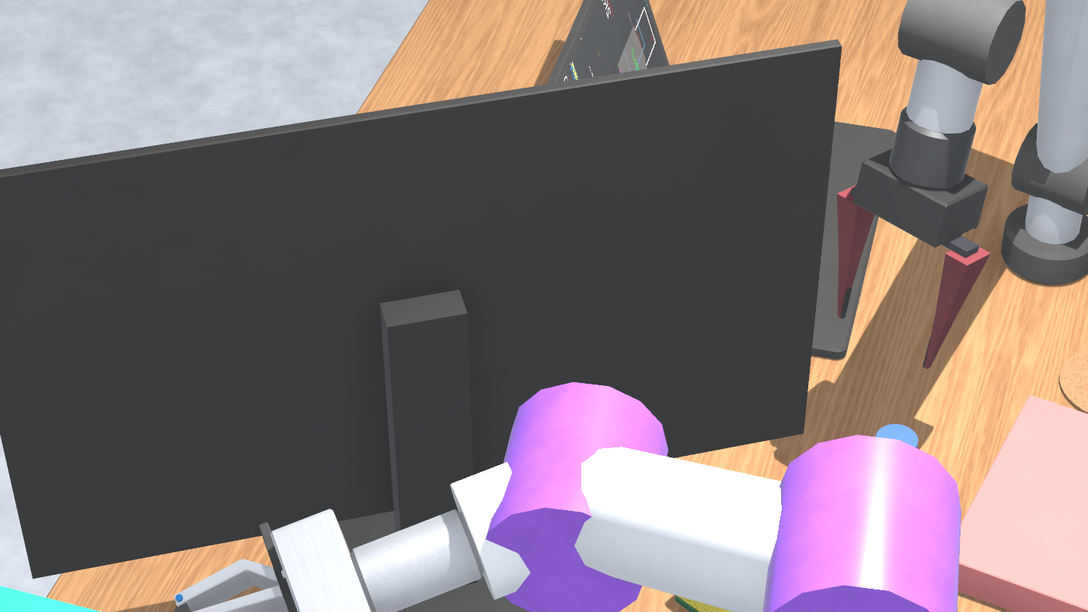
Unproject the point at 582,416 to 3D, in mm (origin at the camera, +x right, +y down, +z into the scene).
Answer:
(24, 69, 1434)

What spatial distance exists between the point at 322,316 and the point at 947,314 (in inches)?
17.67

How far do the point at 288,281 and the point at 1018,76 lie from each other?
0.959 m

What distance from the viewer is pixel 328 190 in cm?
148.6

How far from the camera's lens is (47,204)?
4.716 feet

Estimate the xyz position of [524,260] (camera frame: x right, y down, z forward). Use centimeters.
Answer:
(-1.3, -3.1, 156.8)

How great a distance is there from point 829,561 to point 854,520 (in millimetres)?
30

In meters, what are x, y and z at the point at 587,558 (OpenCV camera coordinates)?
(0.026, 0.152, 1.392)

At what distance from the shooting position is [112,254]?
147.6 centimetres

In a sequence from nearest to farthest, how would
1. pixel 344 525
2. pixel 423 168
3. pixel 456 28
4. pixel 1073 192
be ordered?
pixel 423 168
pixel 344 525
pixel 1073 192
pixel 456 28

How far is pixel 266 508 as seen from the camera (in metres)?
1.660

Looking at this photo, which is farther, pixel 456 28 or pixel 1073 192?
pixel 456 28

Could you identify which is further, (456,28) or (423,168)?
(456,28)

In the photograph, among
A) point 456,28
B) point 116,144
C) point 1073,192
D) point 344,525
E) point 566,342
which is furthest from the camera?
point 116,144

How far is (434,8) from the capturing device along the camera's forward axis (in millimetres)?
2315

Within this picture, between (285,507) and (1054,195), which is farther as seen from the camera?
(1054,195)

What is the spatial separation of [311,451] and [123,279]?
215 mm

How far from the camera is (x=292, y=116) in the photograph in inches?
132.30

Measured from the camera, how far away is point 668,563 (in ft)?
4.338

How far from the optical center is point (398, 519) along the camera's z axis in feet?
5.490

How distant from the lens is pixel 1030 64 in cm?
223.9

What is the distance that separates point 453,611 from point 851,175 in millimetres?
620

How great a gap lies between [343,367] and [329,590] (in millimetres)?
227
